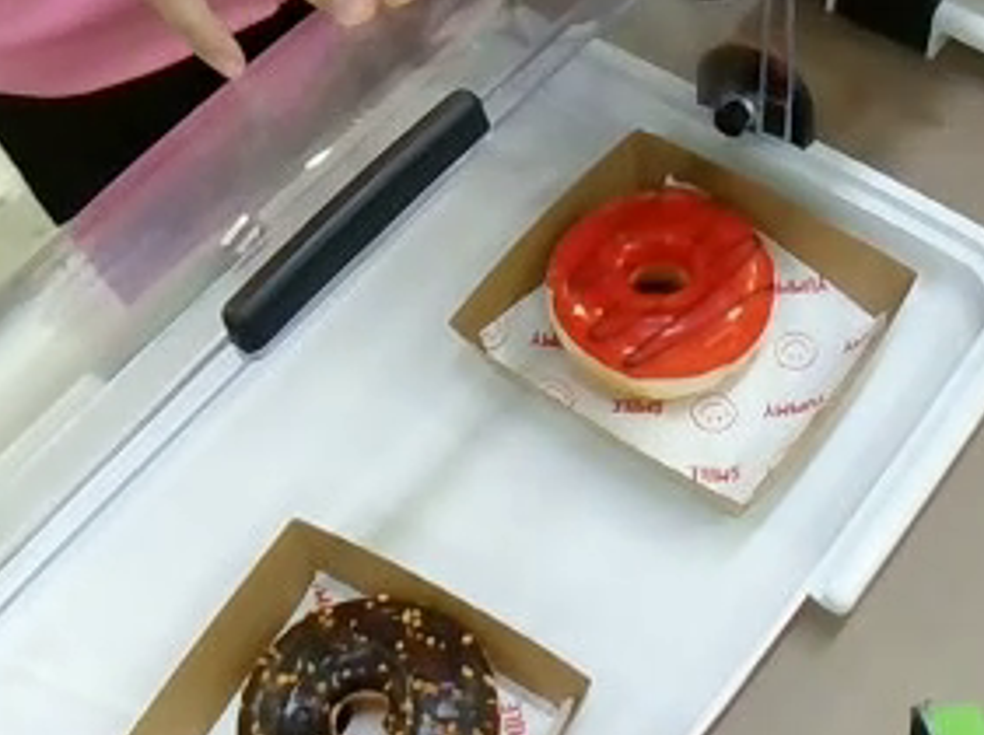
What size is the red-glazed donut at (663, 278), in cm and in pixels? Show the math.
Real size ≈ 8.8 cm
Edges: (551, 294), (772, 294)
Size in pixels = 772 - 551 = 221 px
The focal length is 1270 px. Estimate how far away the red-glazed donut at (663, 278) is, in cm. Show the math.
Distance = focal length * real size / size in pixels = 1270 * 8.8 / 221 = 50.6 cm
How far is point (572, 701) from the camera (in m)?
0.436
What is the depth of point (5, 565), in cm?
29.6
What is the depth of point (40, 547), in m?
0.298
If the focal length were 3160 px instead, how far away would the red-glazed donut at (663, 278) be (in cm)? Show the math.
Distance = focal length * real size / size in pixels = 3160 * 8.8 / 221 = 125.8 cm
